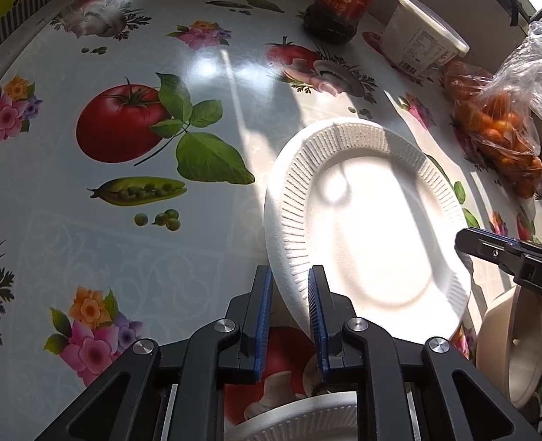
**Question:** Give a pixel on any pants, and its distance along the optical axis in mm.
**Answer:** pants not found

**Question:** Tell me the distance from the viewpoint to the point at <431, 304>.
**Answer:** ~151 mm

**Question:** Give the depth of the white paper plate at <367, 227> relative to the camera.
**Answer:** ~162 mm

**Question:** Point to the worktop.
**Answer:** <115, 57>

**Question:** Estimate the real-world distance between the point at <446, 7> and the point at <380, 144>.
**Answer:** ~441 mm

